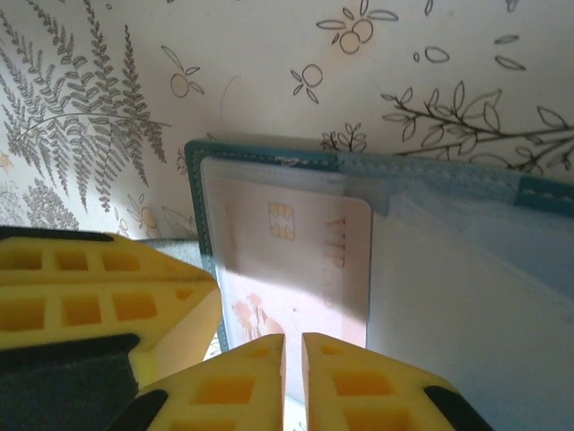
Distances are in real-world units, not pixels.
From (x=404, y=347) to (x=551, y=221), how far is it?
52 mm

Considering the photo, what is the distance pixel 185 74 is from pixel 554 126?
0.104 meters

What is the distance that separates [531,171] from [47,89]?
201mm

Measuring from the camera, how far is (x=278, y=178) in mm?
104

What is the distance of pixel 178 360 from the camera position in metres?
0.089

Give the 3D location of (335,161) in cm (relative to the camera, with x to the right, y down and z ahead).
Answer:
(1.2, -1.4, 9.4)

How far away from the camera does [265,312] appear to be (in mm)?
127

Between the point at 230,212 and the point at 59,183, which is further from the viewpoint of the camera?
the point at 59,183

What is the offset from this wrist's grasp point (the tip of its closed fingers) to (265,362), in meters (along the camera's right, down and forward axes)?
(-0.006, -0.005, -0.019)

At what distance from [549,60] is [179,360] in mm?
104

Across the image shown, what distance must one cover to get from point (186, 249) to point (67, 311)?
64 mm

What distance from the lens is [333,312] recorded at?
111 millimetres

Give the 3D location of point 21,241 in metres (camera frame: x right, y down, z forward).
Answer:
(-0.073, 0.007, 0.094)

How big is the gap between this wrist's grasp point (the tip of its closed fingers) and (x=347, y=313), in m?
0.023

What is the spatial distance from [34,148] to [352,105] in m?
0.200

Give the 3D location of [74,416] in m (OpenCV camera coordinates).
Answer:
(-0.044, 0.041, 0.071)

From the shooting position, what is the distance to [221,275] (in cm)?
13.5

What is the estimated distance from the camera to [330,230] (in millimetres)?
101

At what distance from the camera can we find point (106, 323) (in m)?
0.079

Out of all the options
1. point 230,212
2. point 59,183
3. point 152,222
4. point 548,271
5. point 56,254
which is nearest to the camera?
point 548,271

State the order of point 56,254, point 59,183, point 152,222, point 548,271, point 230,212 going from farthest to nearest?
point 59,183
point 152,222
point 230,212
point 56,254
point 548,271

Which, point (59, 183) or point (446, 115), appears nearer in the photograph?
point (446, 115)

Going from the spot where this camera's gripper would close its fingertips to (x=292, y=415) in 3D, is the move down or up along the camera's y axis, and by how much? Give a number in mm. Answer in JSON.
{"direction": "down", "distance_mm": 52}

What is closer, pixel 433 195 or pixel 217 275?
pixel 433 195

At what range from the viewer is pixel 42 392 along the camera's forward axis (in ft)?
0.214

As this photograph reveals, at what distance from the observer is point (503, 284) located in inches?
3.01

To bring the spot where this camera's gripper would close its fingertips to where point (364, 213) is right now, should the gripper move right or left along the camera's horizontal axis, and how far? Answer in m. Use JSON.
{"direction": "right", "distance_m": 0.019}
